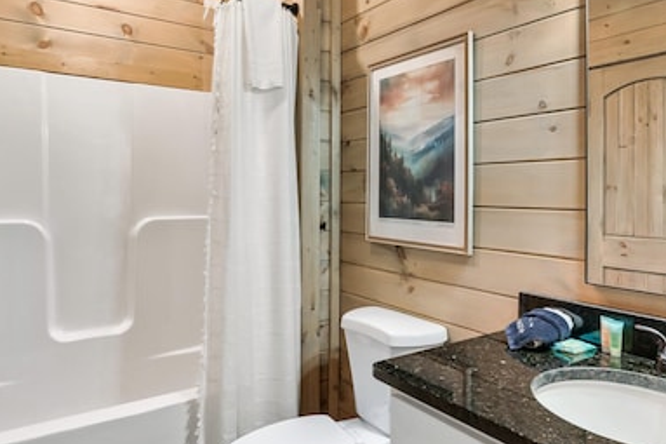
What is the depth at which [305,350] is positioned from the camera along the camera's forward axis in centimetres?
219

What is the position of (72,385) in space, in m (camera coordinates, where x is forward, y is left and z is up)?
(2.43, 1.13, -0.72)

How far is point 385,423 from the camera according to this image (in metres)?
1.66

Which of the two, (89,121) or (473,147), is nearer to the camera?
(473,147)

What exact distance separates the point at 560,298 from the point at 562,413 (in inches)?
14.1

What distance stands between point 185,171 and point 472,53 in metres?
1.64

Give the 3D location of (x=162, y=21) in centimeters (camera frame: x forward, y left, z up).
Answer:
(284, 91, 110)

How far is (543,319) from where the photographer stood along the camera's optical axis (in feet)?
3.86

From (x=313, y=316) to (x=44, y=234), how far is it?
1.24 m

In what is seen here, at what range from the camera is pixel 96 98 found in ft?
8.02

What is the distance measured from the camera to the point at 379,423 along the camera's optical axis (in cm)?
167

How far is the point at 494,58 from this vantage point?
1436 mm

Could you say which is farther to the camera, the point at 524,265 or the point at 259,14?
the point at 259,14

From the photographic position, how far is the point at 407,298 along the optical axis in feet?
6.05

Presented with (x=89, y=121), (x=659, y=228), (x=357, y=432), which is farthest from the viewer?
(x=89, y=121)

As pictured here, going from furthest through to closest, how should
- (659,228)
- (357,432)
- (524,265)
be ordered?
1. (357,432)
2. (524,265)
3. (659,228)

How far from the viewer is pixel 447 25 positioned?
5.29ft

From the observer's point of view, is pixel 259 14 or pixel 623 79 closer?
pixel 623 79

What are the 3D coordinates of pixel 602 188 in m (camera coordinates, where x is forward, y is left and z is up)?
(1.15, -0.67, 0.08)

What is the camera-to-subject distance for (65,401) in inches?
95.1

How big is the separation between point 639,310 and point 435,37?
1.08m

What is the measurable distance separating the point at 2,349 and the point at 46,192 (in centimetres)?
67

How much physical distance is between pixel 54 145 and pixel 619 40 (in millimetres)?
2300
